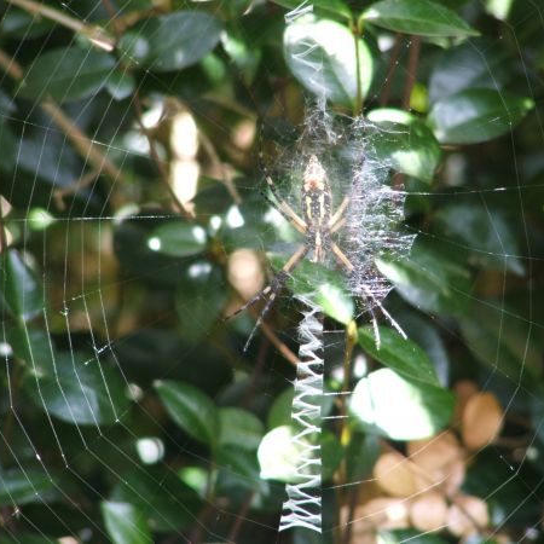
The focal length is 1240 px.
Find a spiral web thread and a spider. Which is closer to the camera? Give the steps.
Spiral web thread: at (308, 426), depth ≈ 31.7 cm
Spider: at (313, 242), depth ≈ 35.4 cm
Comparison: 31.7 < 35.4
Answer: spiral web thread
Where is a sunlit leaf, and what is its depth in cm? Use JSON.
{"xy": [400, 406], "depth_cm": 30.5}
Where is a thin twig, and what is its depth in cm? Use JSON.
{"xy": [64, 122], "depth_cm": 33.6}
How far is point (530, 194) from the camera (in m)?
0.324
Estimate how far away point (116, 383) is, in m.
0.335
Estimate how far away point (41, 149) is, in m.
0.337
